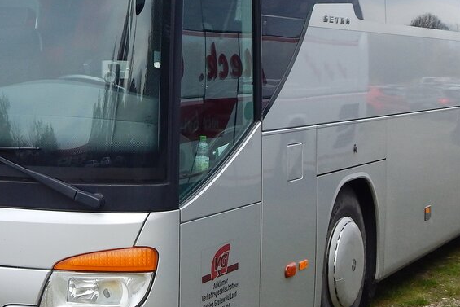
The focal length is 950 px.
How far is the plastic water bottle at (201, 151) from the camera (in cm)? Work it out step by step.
Endpoints: (203, 135), (199, 173)
Physical size ≈ 18.5 cm
Size in the image = √((203 - 199)² + (173 - 135)²) = 38 px
Depth = focal length × physical size / size in the image = 950 × 18.5 / 38 = 462.5 cm
